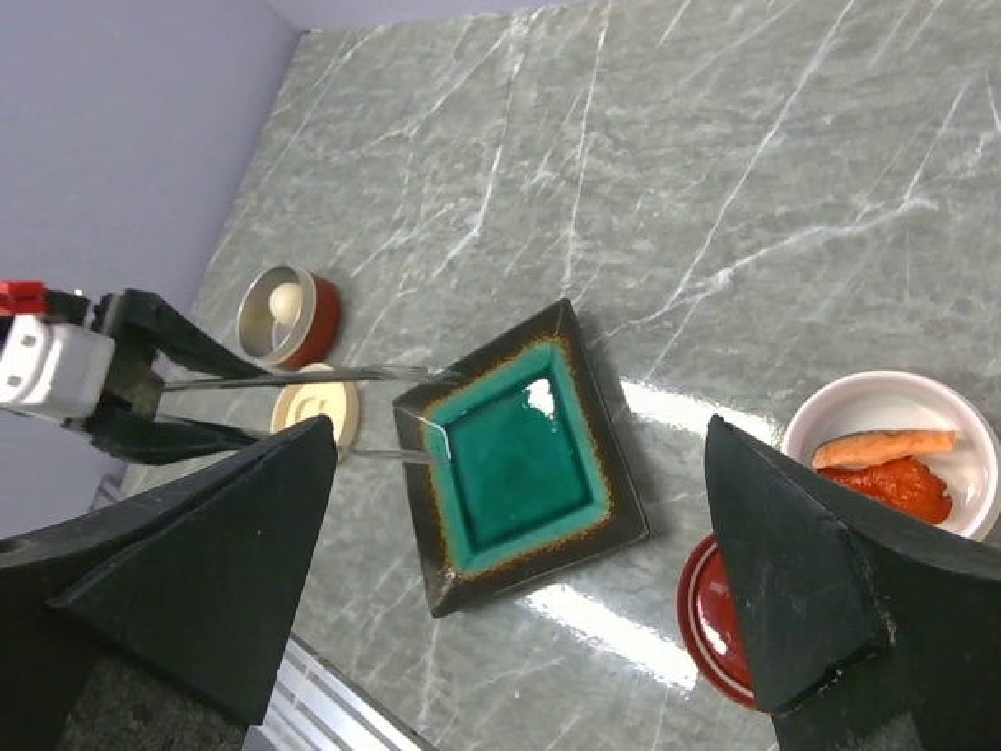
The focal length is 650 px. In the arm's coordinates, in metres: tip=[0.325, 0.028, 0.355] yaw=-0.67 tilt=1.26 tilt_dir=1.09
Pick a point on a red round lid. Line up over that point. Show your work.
Red round lid: pixel (708, 628)
Spot straight below the gripper: (804, 527)
Gap right in the image ≈ -0.068 m
Gap up in the image ≈ -0.064 m
Image right, in the arm's axes = (cos(yaw), sin(yaw)) = (cos(-0.67), sin(-0.67)) = (0.784, -0.621)
Image up, in the arm's axes = (-sin(yaw), cos(yaw)) = (0.621, 0.784)
Move = gap right · image right + gap up · image up = -0.068 · (0.784, -0.621) + (-0.064) · (0.621, 0.784) = (-0.093, -0.008) m
Target = tip + move = (0.325, 0.028) + (-0.093, -0.008) = (0.232, 0.020) m
Distance to move = √((-0.093)² + (-0.008)²) = 0.093 m
Already lined up (within 0.02 m)? 0.093 ≥ 0.02, so no
